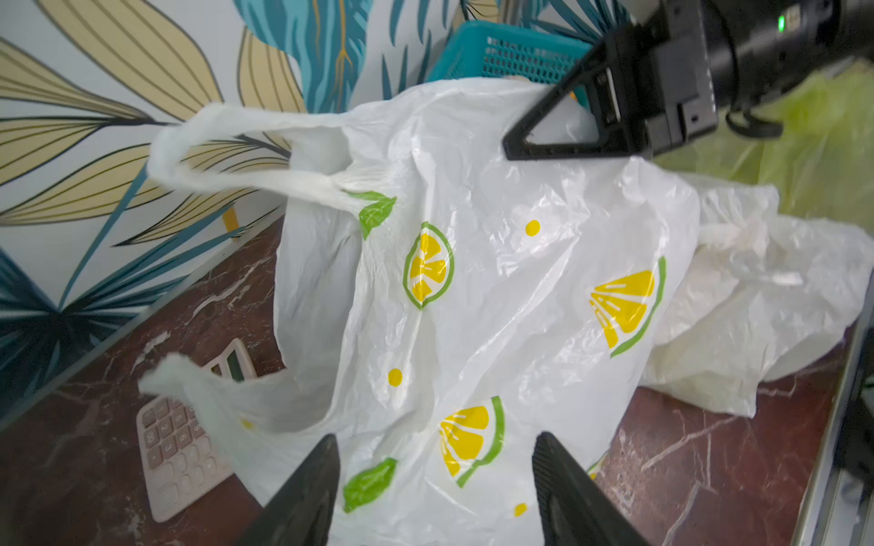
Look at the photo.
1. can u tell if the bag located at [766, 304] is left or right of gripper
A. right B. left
A
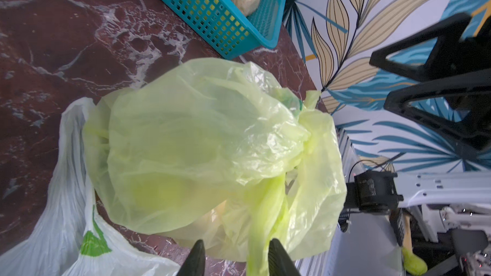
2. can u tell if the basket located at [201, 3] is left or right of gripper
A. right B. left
B
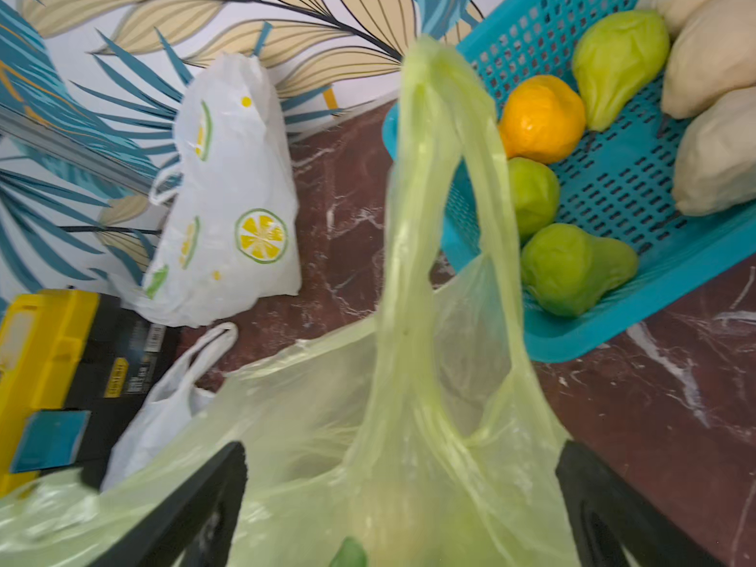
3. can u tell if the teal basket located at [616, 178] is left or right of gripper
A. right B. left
A
